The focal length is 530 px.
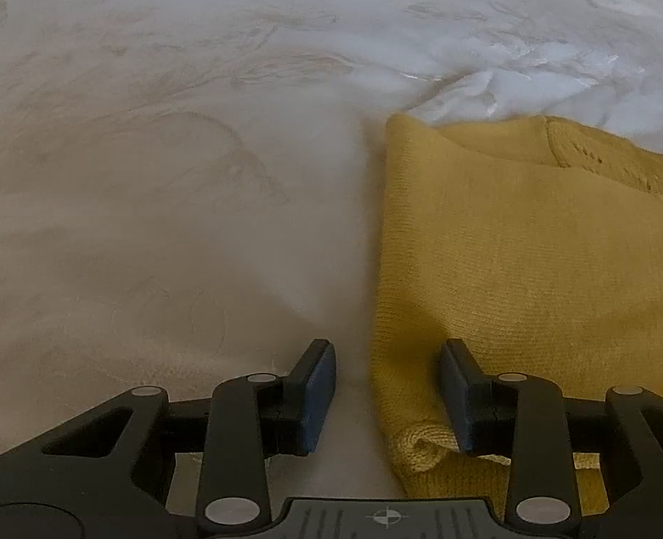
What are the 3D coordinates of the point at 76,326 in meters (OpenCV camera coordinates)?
(-0.078, 0.018, 0.148)

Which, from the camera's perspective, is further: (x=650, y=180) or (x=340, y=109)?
(x=340, y=109)

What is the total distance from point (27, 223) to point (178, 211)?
62 mm

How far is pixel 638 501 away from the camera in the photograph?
0.058m

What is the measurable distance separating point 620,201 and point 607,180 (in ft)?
0.045

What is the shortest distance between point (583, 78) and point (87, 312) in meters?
0.295

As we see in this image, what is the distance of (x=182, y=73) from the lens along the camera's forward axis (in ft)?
0.865

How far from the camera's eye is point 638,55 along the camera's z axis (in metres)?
0.327

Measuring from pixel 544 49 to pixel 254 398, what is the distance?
1.031ft

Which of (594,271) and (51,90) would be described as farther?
(51,90)

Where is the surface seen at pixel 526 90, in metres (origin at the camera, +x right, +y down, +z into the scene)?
(0.106, -0.098, 0.266)

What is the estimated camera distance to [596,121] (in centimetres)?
24.9

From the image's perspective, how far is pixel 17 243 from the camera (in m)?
0.172

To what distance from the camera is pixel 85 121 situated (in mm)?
230

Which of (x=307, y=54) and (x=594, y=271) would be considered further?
(x=307, y=54)

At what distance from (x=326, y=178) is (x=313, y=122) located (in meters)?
0.043

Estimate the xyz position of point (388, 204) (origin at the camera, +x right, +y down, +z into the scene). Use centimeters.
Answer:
(2.0, -2.3, 18.6)

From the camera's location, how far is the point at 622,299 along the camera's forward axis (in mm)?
148

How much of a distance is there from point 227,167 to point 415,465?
0.137 m

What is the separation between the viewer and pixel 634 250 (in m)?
0.162

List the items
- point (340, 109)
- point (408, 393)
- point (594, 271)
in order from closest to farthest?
1. point (408, 393)
2. point (594, 271)
3. point (340, 109)

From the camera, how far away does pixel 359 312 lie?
15.8 centimetres

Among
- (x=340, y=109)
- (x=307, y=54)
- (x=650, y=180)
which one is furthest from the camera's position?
(x=307, y=54)
